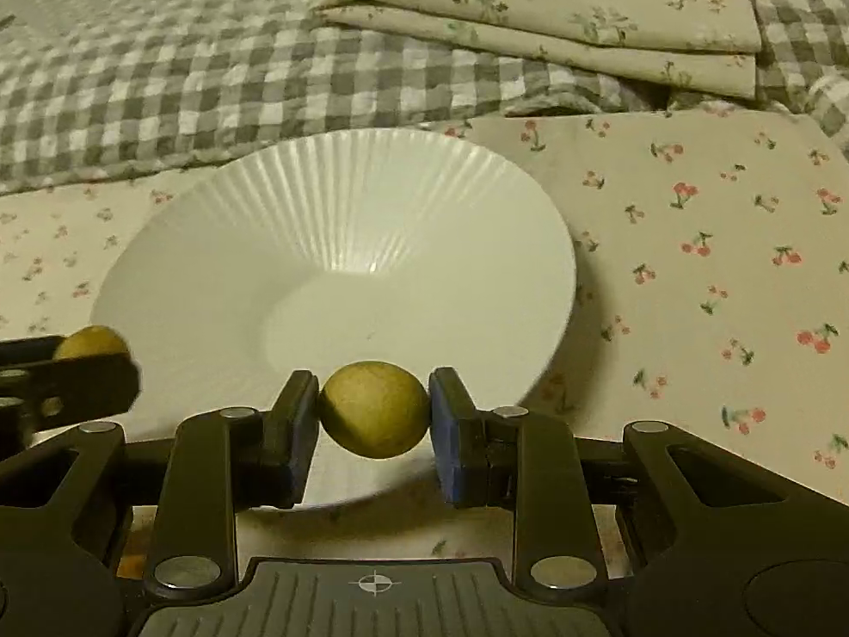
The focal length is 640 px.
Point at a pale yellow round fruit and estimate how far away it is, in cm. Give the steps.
Pixel: (373, 406)
Opposite edges: (373, 361), (373, 458)
Apparent span = 458 - 361 = 97 px
True span ≈ 2.0 cm
Depth = focal length * true span / apparent span = 640 * 2.0 / 97 = 13.2 cm
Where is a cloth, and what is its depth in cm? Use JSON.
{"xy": [746, 293], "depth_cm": 24.6}
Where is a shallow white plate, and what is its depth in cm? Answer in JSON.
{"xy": [416, 250], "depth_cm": 30.8}
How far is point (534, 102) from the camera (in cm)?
35.4
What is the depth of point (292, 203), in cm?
33.6
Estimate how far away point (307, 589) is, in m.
0.055
